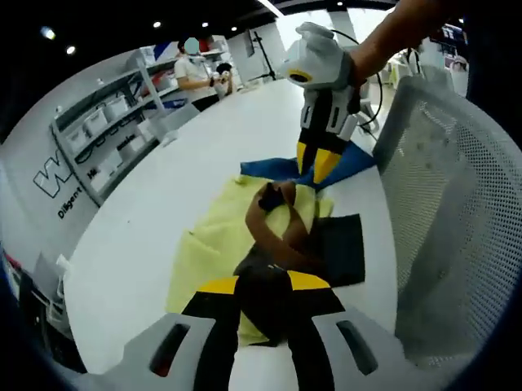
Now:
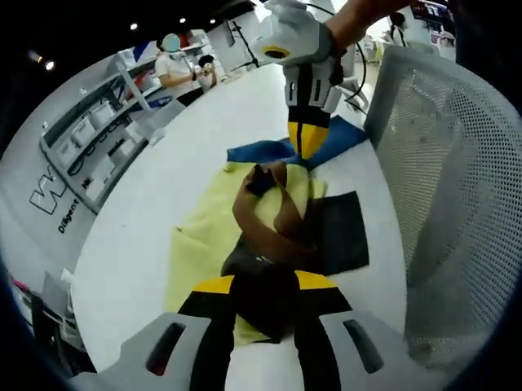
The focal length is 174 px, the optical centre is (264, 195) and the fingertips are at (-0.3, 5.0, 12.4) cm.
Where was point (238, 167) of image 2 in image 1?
[251, 181]
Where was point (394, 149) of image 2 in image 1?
[400, 173]
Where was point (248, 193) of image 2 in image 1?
[259, 208]
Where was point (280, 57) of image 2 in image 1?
[303, 81]
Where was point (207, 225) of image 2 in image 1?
[217, 232]
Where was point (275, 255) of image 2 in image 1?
[286, 264]
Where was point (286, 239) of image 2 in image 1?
[296, 252]
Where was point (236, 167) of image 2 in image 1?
[248, 180]
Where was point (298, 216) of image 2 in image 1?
[305, 231]
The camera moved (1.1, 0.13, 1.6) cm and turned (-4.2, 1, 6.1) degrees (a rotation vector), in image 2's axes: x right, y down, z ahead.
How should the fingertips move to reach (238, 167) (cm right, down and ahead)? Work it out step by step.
In image 1: (251, 181)
Lens distortion: small
Corrected for the turn = (251, 181) rotated by (4.2, -1, -6.1) degrees = (246, 170)
Parallax in x = 246 - 238 = 8 px, too small to triangulate
Depth ~ 28.9 cm
Right of the camera = (x - centre x) * depth / focal length = (238 - 264) * 28.9 / 174 = -4.3 cm
Down from the camera = (y - centre y) * depth / focal length = (167 - 195) * 28.9 / 174 = -4.7 cm
From the fingertips = (right, down, depth) - fingertips = (-4.3, -4.7, 28.9) - (-0.3, 5.0, 12.4) = (-4.0, -9.7, 16.5) cm
Would the fingertips close on that exact spot? no
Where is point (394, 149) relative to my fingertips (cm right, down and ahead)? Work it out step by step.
In image 1: (400, 173)
Lens distortion: too large to triangulate
Depth ~ 18.9 cm
Right of the camera ~ 18.5 cm
Down from the camera ~ -6.5 cm
From the fingertips = (right, down, depth) - fingertips = (18.5, -6.5, 18.9) - (-0.3, 5.0, 12.4) = (18.8, -11.5, 6.5) cm
Would the fingertips close on that exact spot? no
